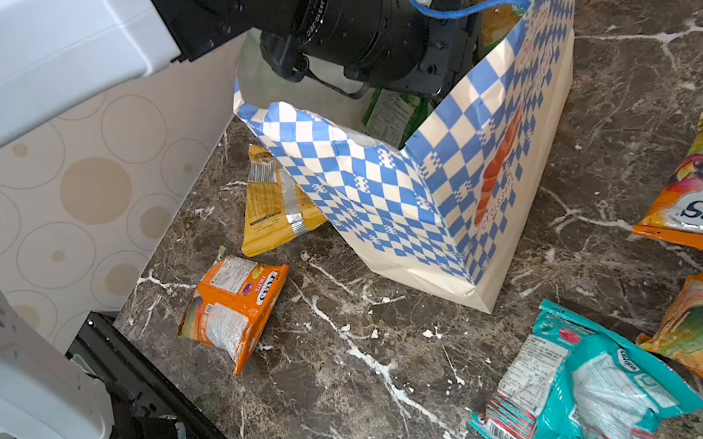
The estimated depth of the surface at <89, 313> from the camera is 28 inches.
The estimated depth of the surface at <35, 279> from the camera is 25 inches.
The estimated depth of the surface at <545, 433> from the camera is 12 inches.
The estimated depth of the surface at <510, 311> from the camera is 16 inches.
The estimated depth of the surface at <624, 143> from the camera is 16 inches.
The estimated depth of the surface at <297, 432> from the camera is 17 inches.
